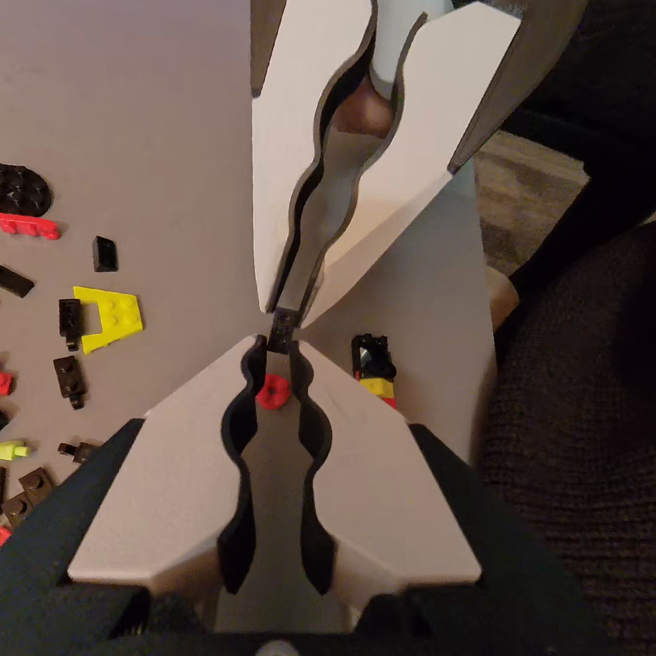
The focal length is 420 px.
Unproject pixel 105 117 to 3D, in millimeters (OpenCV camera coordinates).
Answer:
(-119, -109, 227)

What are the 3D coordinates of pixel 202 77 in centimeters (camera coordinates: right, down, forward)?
(-7.8, -14.7, 26.8)

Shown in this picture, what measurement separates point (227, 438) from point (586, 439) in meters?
0.163

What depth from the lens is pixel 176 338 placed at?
0.178m

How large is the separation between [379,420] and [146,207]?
0.171 m

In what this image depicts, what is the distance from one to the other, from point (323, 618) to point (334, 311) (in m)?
0.136

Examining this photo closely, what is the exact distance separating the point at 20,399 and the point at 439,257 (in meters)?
0.225

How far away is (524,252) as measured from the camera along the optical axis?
152.4cm

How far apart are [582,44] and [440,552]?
0.884 ft

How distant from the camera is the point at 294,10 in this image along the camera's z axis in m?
0.133

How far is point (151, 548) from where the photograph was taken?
0.061 m

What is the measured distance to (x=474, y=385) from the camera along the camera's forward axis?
22.2 centimetres

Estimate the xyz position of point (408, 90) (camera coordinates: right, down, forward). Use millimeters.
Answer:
(22, -66, 133)

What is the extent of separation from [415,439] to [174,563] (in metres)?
0.055

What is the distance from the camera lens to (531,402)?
0.197 m

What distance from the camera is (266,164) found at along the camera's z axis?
0.443 feet

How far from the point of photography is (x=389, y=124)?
190 millimetres

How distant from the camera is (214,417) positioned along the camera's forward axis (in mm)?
92
